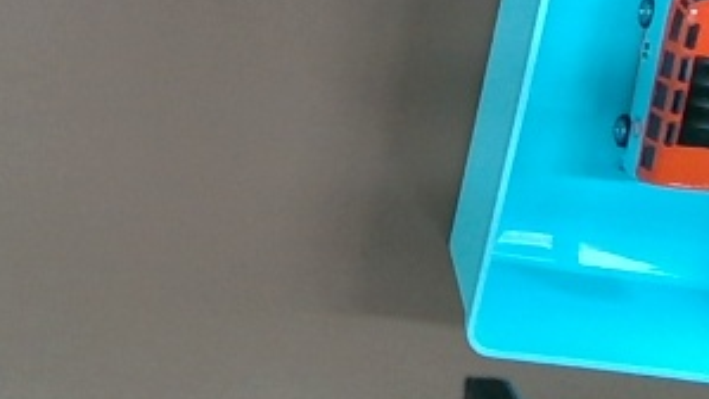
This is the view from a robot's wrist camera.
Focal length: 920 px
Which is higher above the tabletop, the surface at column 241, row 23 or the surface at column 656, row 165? The surface at column 656, row 165
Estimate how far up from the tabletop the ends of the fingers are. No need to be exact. 383 mm
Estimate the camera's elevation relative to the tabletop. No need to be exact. 530 mm
